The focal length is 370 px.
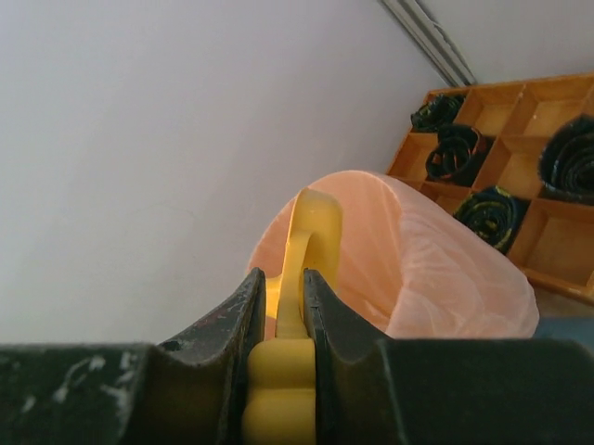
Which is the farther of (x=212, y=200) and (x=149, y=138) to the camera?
(x=212, y=200)

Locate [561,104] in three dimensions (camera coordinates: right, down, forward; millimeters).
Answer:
(356, -163, 484)

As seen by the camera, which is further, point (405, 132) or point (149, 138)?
point (405, 132)

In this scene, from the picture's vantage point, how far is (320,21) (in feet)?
1.744

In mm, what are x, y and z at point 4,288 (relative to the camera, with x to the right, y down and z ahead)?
(-418, 90, 513)

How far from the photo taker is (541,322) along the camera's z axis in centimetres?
35.4

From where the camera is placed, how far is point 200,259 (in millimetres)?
614

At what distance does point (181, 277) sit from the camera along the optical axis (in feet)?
2.015

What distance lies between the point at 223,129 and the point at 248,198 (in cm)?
12.0

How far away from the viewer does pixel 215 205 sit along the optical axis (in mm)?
585

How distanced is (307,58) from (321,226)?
422 millimetres

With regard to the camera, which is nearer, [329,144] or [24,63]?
[24,63]

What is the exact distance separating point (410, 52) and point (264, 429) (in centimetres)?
66.0

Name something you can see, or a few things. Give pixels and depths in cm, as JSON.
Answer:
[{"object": "orange compartment tray", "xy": [529, 232], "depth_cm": 41.9}]

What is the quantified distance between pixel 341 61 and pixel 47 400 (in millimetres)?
609

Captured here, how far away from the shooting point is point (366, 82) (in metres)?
0.597

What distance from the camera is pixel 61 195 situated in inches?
19.43

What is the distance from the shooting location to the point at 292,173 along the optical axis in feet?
2.014
